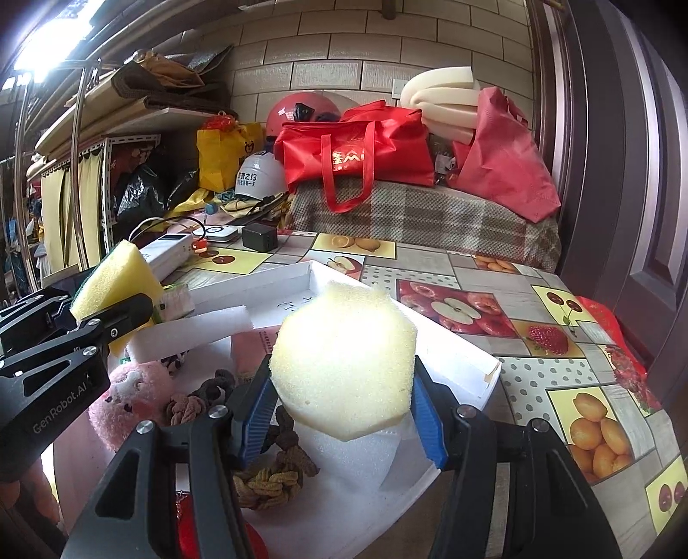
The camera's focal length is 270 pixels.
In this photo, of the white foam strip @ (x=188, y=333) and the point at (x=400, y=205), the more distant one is the point at (x=400, y=205).
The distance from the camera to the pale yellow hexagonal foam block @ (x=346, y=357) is 105 mm.
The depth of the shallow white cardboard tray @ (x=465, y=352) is 195 mm.
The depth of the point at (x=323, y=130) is 585 mm.
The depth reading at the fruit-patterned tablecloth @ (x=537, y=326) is 297 mm.
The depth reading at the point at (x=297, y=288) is 325 mm.
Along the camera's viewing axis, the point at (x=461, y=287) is 393 mm out.
